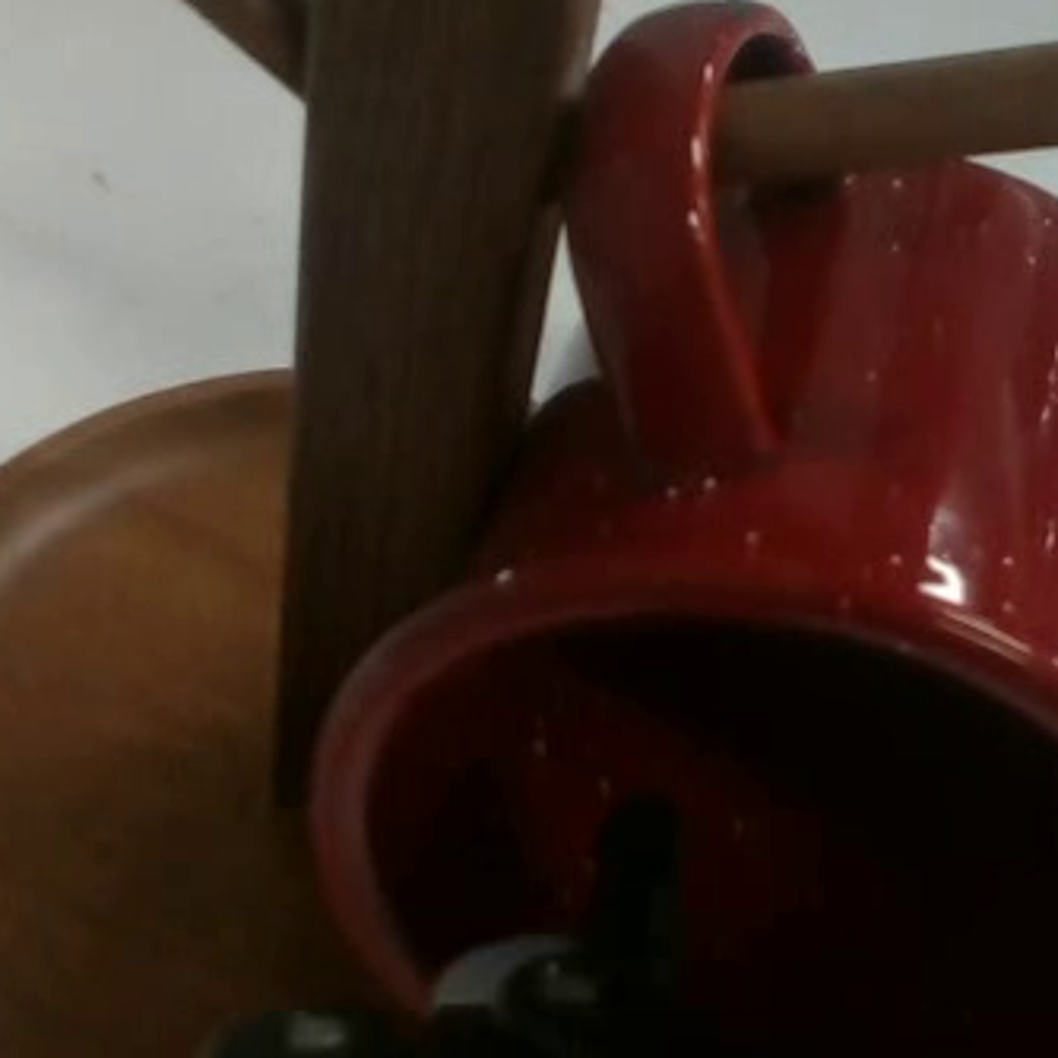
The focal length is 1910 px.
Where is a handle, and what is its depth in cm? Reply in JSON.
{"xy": [666, 331], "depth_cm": 19.0}
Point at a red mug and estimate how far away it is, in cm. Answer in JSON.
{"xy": [844, 574], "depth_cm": 18.5}
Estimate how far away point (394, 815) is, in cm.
22.8
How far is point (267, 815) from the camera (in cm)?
29.5
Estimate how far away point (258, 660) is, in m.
0.313
